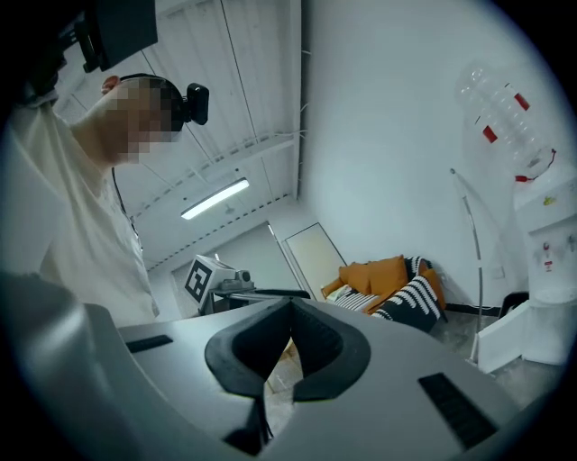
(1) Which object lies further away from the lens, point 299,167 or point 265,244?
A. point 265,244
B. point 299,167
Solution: A.
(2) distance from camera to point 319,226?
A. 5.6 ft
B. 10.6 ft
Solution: B.
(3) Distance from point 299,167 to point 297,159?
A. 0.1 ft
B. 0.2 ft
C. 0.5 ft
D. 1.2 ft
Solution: D.
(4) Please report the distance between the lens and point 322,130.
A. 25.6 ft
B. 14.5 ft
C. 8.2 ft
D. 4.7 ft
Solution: D.
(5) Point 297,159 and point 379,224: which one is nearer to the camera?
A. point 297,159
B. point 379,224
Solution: B.
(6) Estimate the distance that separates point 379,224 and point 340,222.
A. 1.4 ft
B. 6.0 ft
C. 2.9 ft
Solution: C.
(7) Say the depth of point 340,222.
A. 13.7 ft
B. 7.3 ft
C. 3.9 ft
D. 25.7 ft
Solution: B.
